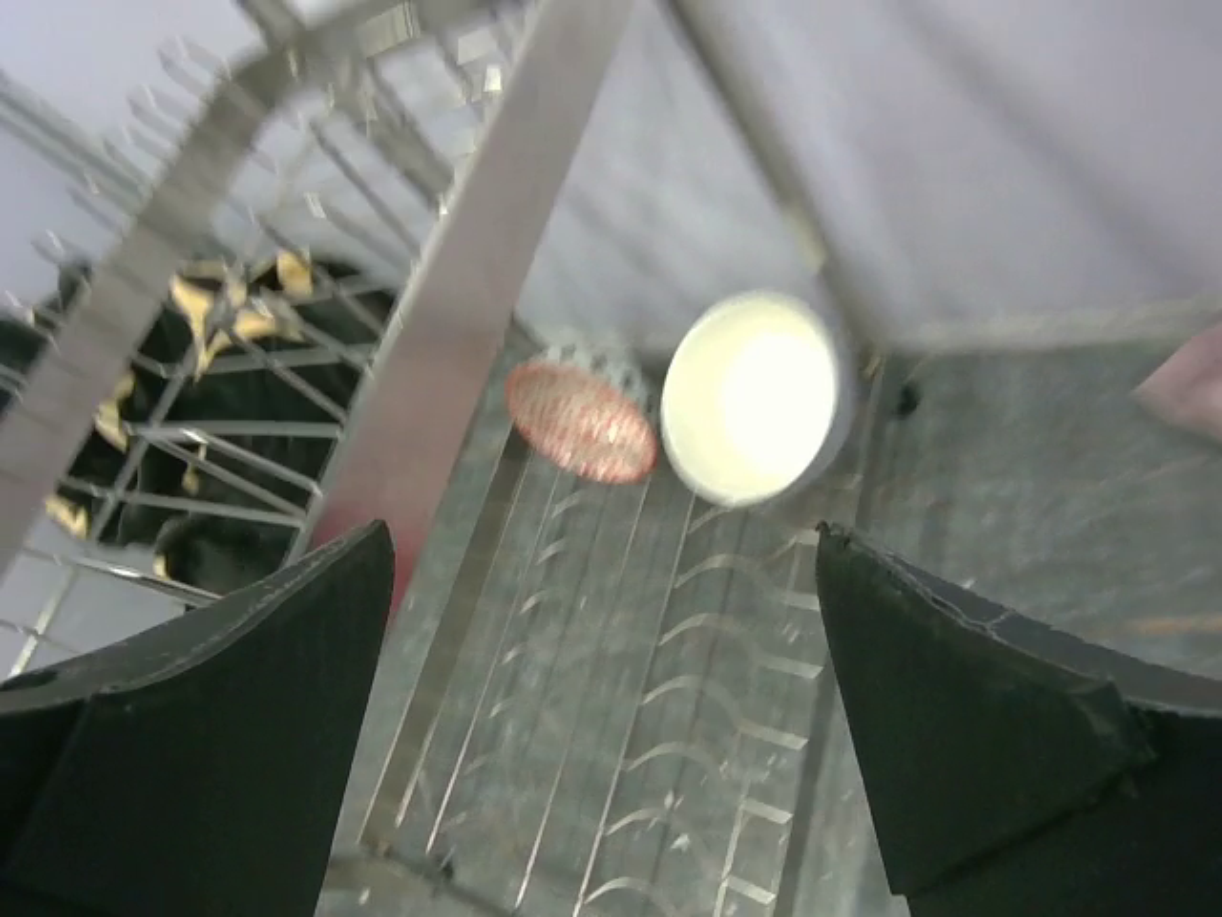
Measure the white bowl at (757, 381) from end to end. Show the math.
True size ≈ 12.0 cm
Edges: (756, 293), (756, 503)
Size in pixels = 503 - 293 = 210 px
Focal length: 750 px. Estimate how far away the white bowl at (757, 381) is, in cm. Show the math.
Distance = focal length · true size / size in pixels = 750 · 12.0 / 210 = 42.9 cm
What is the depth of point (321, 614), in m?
0.113
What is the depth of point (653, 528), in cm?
56.1
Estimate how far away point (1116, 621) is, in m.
0.378
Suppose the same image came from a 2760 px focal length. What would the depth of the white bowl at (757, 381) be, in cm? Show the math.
Distance = focal length · true size / size in pixels = 2760 · 12.0 / 210 = 157.7 cm
